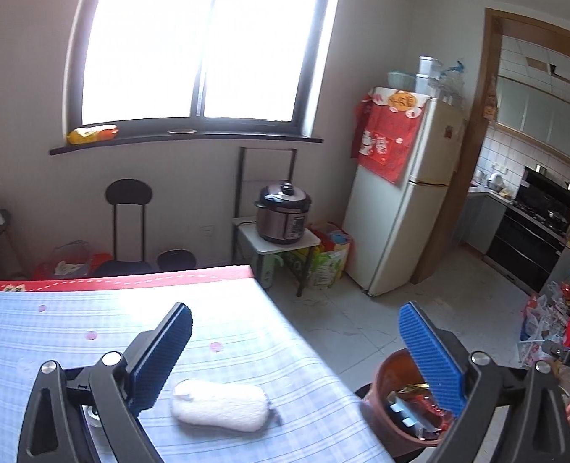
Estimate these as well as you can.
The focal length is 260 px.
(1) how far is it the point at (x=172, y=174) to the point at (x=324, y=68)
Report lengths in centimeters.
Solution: It comes to 109.0 cm.
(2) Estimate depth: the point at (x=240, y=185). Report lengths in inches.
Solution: I'd say 58.5 in.
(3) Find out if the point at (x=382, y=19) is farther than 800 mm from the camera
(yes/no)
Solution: Yes.
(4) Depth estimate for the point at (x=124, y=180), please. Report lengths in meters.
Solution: The point at (x=124, y=180) sits about 0.979 m away.
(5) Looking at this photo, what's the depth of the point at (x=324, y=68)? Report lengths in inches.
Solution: 53.2 in.
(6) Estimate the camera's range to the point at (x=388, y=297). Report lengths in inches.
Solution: Close to 69.1 in.
